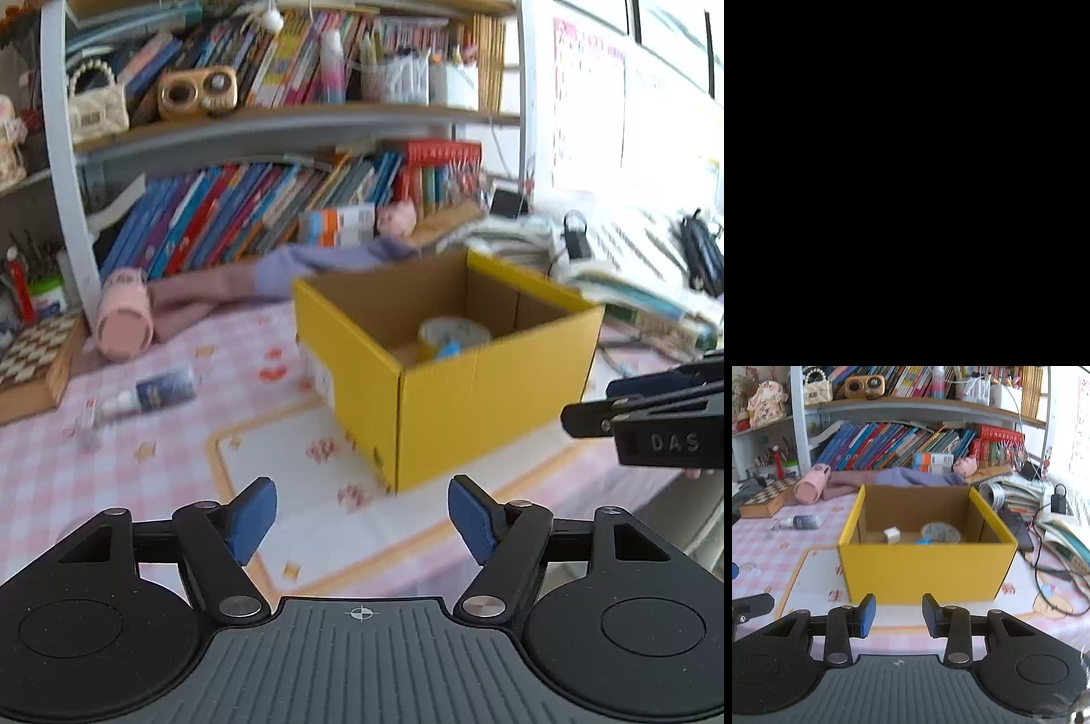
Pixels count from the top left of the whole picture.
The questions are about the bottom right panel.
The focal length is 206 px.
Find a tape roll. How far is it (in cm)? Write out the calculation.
Pixel: (940, 531)
Opposite edges: (921, 531), (960, 532)
Apparent span = sqrt((960 - 921)**2 + (532 - 531)**2) = 39 px
Real span ~ 8.0 cm
Distance = focal length * real span / apparent span = 206 * 8.0 / 39 = 42.3 cm
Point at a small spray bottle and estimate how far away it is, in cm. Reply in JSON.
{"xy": [802, 522], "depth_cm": 48.3}
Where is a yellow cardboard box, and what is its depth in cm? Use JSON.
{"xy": [926, 569], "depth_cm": 27.0}
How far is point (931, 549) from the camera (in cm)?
24.9
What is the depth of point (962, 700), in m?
0.039
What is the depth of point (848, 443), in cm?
71.3
